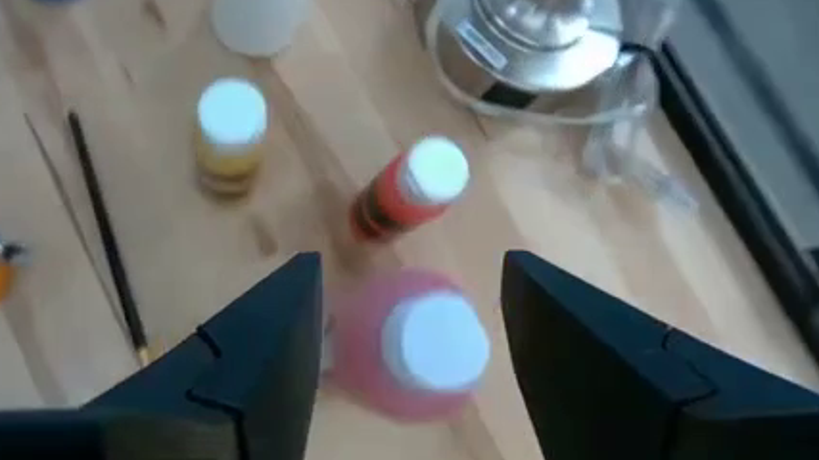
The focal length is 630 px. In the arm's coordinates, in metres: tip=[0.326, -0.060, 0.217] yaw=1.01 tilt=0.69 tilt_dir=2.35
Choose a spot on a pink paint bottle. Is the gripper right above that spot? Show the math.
Pink paint bottle: pixel (417, 345)
Going straight down, the gripper lands at: (308, 344)
Offset right in the image ≈ 0.016 m
Offset up in the image ≈ -0.008 m
Image right, in the arm's axes = (cos(yaw), sin(yaw)) = (cos(1.01), sin(1.01)) = (0.532, 0.847)
Image up, in the arm's axes = (-sin(yaw), cos(yaw)) = (-0.847, 0.532)
Move = offset right · image right + offset up · image up = 0.016 · (0.532, 0.847) + (-0.008) · (-0.847, 0.532) = (0.015, 0.009) m
Goal = tip + move = (0.326, -0.060) + (0.015, 0.009) = (0.341, -0.051) m
Length of the move = √(0.015² + 0.009²) = 0.017 m
Lined up (within 0.02 m)? 0.017 < 0.02, so yes
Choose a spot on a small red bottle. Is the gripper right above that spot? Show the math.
Small red bottle: pixel (405, 196)
Going straight down, the gripper lands at: (308, 344)
Offset right in the image ≈ 0.032 m
Offset up in the image ≈ 0.058 m
Image right, in the arm's axes = (cos(yaw), sin(yaw)) = (cos(1.01), sin(1.01)) = (0.532, 0.847)
Image up, in the arm's axes = (-sin(yaw), cos(yaw)) = (-0.847, 0.532)
Move = offset right · image right + offset up · image up = 0.032 · (0.532, 0.847) + 0.058 · (-0.847, 0.532) = (-0.032, 0.058) m
Goal = tip + move = (0.326, -0.060) + (-0.032, 0.058) = (0.294, -0.002) m
Length of the move = √((-0.032)² + 0.058²) = 0.066 m
Lined up (within 0.02 m)? 0.066 ≥ 0.02, so no
